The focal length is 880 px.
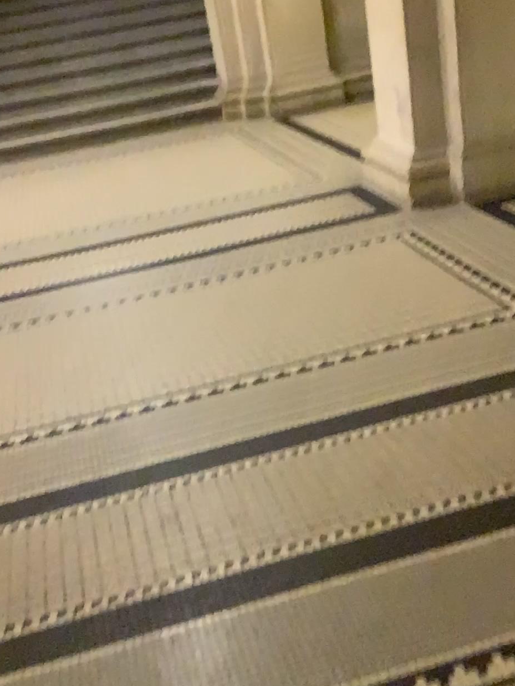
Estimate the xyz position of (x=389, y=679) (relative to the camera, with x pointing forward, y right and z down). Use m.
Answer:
(1.77, 0.26, 0.66)

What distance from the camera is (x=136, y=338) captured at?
144 inches

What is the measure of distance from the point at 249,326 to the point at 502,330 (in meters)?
0.99

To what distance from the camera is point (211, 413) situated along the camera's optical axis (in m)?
2.94

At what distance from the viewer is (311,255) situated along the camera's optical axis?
4322 millimetres

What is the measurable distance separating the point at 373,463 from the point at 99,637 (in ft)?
2.97

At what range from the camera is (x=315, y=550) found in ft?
7.15

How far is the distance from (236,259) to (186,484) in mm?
2063

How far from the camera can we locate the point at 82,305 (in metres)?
4.15

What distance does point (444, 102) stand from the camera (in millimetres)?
4414

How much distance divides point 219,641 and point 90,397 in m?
1.44

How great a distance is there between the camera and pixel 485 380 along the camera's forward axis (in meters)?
2.86

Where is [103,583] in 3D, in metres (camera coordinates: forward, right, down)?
(2.18, -0.38, 0.59)

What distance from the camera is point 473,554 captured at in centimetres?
208

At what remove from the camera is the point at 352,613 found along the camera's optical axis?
1.96 metres

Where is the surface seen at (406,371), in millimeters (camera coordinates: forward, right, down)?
(3010, 506, 98)

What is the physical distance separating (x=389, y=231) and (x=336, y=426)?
6.55 ft
